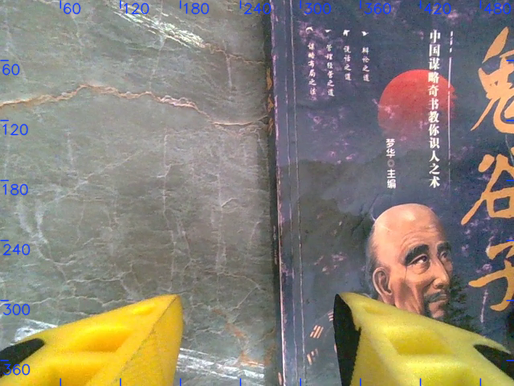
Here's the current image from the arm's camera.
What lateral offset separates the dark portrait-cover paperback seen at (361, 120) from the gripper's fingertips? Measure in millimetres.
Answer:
44 right
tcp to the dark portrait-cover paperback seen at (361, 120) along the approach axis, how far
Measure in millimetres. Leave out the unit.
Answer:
65
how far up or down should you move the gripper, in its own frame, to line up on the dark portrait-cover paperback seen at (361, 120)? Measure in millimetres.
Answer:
42 up
